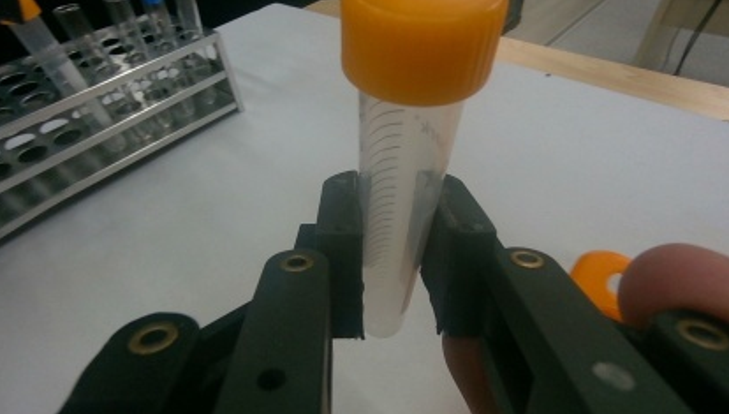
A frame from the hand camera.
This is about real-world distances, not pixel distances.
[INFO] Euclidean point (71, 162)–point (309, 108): 19 centimetres
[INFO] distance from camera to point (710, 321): 6 centimetres
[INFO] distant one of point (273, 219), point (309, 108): point (309, 108)
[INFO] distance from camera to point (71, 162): 28 centimetres
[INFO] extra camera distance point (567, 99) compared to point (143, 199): 5 centimetres
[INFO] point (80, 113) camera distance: 27 centimetres
